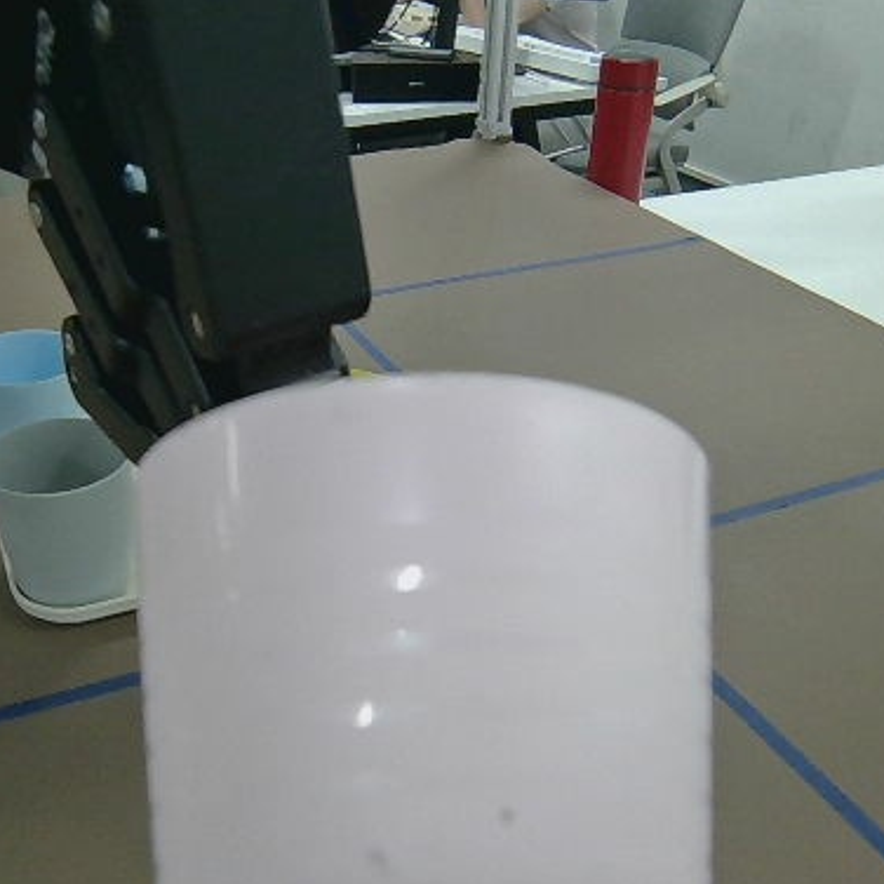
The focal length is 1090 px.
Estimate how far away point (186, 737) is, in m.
0.139
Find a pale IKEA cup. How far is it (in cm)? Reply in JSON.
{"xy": [429, 690], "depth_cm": 12.5}
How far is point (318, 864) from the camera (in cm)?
12.6
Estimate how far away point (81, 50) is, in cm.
19.6
